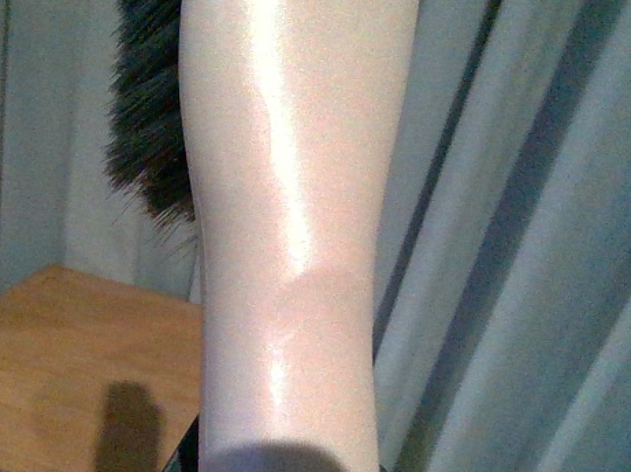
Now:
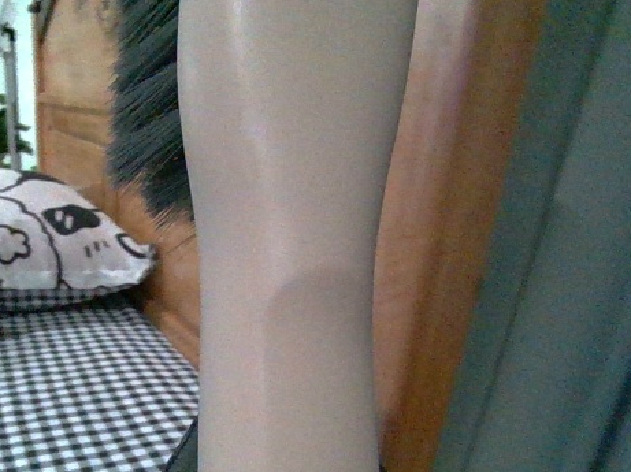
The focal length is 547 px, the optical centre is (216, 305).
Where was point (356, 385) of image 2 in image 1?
moved
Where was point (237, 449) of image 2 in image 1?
moved
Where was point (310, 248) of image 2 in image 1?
moved
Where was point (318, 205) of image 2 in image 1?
moved
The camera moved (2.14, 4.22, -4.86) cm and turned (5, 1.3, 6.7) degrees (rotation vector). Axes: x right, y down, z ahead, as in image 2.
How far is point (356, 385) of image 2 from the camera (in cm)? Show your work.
Match in image 1: it moved, so can't triangulate
Depth: about 7.1 cm
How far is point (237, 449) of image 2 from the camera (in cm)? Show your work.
Match in image 1: it moved, so can't triangulate
Depth: about 6.9 cm
